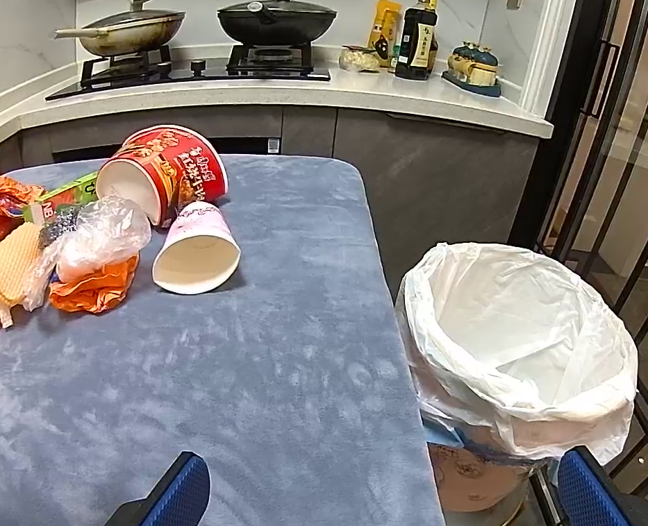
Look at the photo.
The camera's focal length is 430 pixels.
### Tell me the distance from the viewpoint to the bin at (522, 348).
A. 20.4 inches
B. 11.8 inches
A.

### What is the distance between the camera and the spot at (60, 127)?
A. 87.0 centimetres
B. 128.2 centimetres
A.

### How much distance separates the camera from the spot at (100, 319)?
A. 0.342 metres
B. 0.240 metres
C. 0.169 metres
A.

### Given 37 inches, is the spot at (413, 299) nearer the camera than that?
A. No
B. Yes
B.

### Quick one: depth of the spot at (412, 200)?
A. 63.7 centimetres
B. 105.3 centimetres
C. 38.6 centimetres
B.

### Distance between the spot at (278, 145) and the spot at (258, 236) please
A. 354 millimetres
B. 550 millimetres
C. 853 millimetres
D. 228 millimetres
B.

